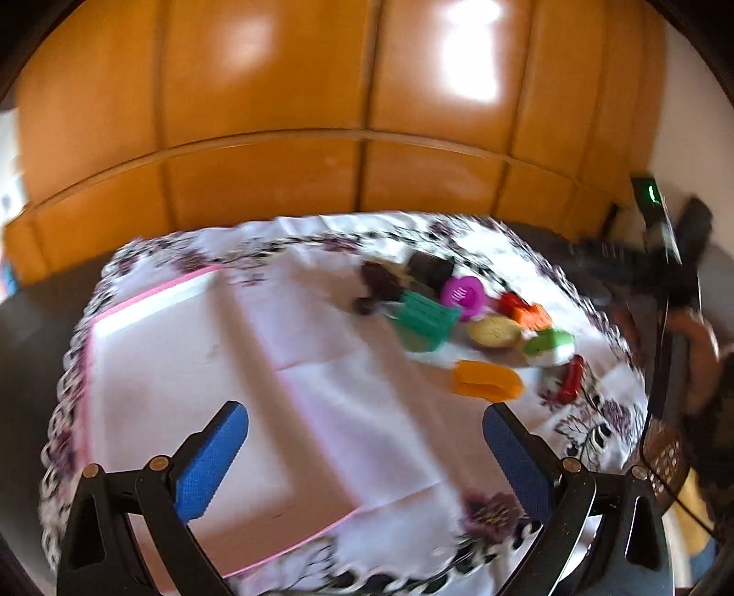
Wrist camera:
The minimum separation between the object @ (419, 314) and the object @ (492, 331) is 18 millimetres.
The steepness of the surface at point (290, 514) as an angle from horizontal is 2 degrees.
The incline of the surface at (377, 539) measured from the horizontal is 2 degrees.
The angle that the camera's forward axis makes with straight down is 52 degrees.
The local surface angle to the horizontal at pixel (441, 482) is 0 degrees.
